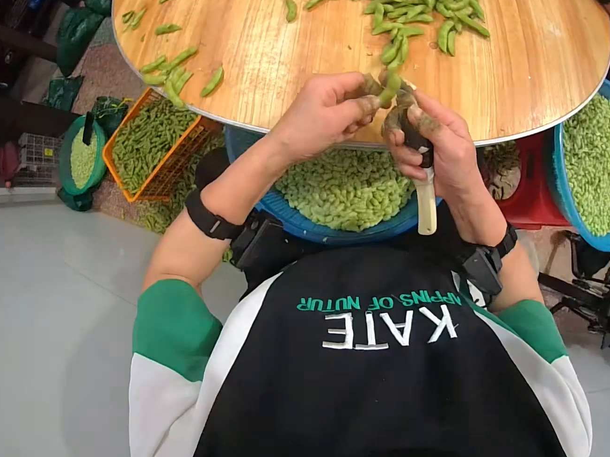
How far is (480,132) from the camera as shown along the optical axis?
0.296 metres

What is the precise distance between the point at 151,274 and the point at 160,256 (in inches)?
1.09

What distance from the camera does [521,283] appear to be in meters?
0.291

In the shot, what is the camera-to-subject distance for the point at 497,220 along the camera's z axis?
0.890 ft

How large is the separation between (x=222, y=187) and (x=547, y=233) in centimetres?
131.7

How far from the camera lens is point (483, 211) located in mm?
267

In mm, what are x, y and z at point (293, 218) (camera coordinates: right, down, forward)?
(-21, -17, 498)

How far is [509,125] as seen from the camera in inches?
11.29

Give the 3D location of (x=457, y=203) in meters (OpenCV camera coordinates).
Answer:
(0.163, -0.027, 0.278)

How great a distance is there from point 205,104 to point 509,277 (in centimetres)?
46.5

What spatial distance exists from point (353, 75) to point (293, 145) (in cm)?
9.2

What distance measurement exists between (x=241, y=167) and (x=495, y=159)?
1.089m

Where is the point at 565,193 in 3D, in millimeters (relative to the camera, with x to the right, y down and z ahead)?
(515, -67, 393)

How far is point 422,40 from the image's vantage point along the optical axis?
0.296 m

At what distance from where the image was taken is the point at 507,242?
0.272 m

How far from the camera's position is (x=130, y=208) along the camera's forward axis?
4.000 feet

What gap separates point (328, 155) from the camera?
1.767ft
